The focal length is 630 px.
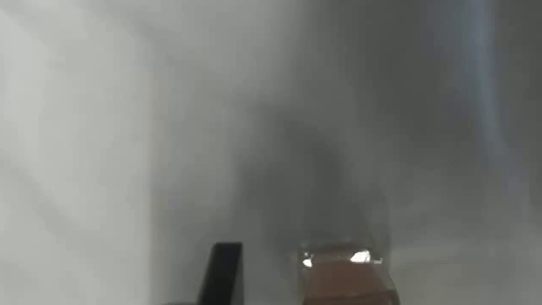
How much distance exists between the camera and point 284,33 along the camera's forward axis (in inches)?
7.63

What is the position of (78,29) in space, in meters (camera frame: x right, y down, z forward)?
(-0.059, -0.038, 0.196)

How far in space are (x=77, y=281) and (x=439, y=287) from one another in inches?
4.76

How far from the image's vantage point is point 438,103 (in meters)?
0.196

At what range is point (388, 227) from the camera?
0.666ft

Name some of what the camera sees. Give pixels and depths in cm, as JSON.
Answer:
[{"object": "peach nail polish bottle", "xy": [346, 287], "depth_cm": 17.4}]

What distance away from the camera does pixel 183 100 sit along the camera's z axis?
0.199 m

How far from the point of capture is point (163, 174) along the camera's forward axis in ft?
0.666

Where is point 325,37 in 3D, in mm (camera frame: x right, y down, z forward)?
(17, -35, 194)

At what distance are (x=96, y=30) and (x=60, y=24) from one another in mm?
11

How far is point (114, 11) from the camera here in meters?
0.195

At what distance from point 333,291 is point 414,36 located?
8.2 cm

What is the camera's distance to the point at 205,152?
0.660 feet

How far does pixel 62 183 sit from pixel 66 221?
0.013 meters

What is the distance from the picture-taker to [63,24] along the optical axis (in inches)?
7.72
